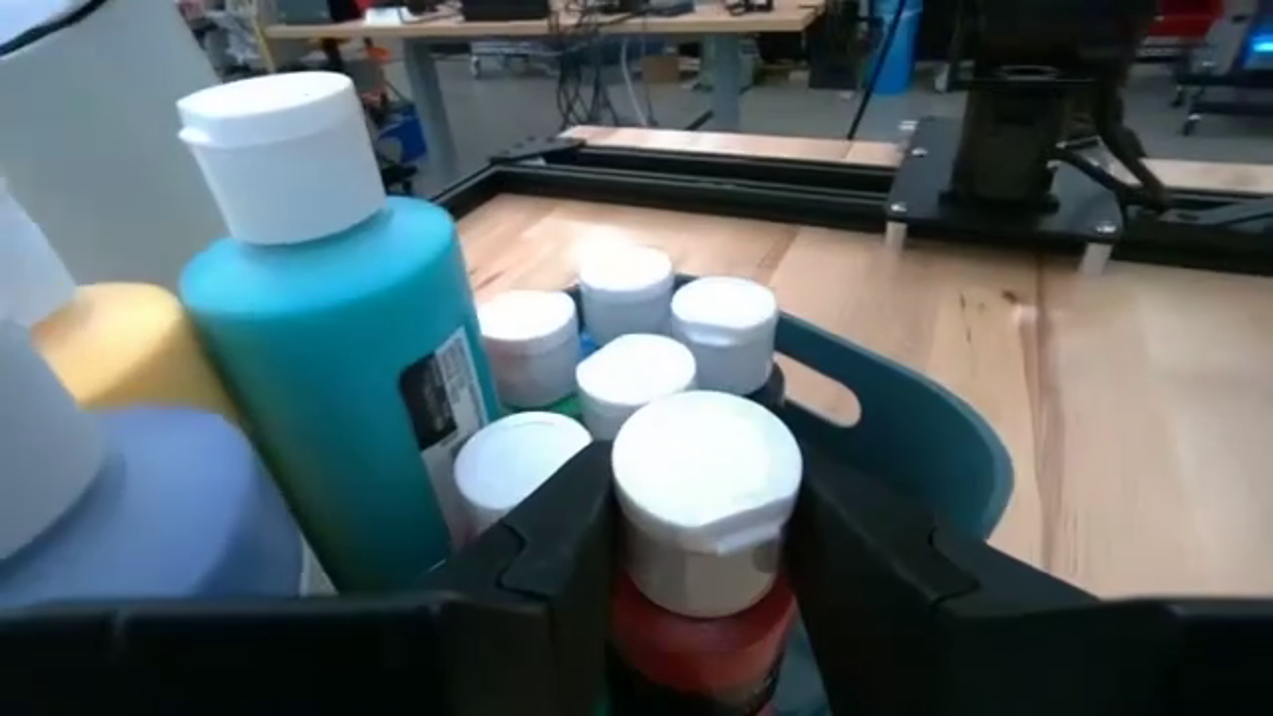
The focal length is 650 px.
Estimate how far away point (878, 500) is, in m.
0.080
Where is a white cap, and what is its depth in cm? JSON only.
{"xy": [275, 136], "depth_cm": 9.7}
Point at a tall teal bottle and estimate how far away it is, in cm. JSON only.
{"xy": [325, 297], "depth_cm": 10.0}
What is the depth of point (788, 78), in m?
3.585
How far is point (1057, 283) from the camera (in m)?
0.349
